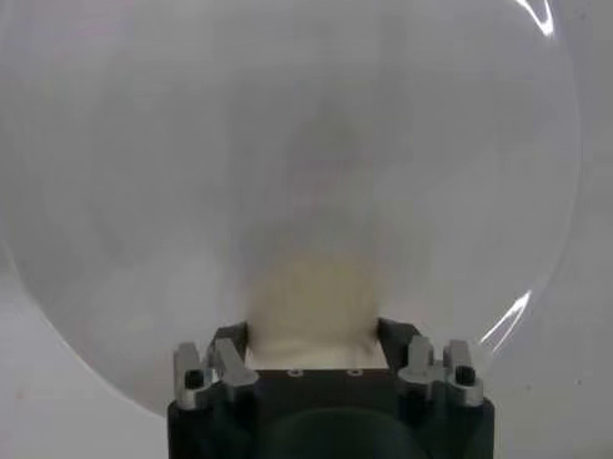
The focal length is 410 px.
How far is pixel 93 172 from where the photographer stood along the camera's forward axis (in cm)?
20.1

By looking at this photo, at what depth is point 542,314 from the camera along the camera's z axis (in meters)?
0.278

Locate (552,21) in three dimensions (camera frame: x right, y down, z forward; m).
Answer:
(0.142, -0.120, 0.241)

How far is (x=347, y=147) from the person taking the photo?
233mm

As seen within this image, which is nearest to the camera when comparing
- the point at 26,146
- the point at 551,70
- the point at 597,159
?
the point at 26,146

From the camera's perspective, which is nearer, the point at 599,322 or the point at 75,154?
the point at 75,154

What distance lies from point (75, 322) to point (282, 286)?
108 mm

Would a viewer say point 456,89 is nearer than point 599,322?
Yes

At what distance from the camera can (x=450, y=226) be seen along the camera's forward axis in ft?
0.822

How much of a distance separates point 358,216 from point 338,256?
2.6cm

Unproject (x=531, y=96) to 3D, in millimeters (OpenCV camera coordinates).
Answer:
(132, -78, 244)

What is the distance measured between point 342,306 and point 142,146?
136mm

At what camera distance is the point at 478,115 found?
9.62 inches

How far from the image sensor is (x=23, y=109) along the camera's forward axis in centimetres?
18.6

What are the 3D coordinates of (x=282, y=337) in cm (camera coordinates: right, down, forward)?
(-1.4, 6.4, 24.1)

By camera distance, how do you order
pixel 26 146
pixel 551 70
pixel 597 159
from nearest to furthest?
pixel 26 146
pixel 551 70
pixel 597 159

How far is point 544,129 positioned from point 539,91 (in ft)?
0.072

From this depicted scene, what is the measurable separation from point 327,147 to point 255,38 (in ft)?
0.224

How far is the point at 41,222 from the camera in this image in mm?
195

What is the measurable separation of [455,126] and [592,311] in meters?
0.168

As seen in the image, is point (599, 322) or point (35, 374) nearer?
point (35, 374)

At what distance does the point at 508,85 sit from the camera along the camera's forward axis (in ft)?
0.795

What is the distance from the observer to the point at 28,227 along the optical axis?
0.633 feet
